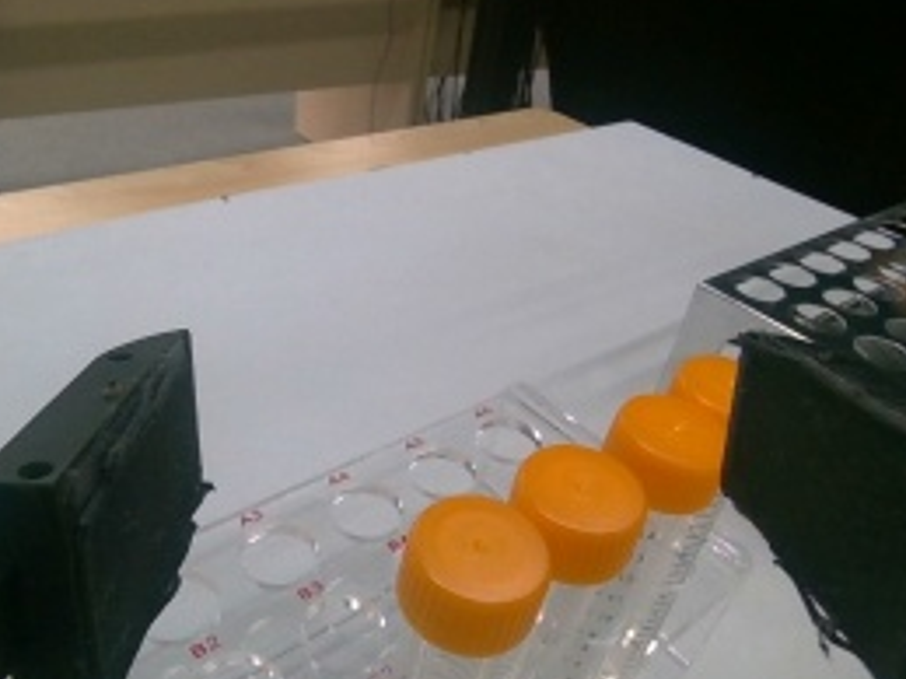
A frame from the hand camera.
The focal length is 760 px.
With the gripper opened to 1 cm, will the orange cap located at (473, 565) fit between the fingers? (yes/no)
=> No
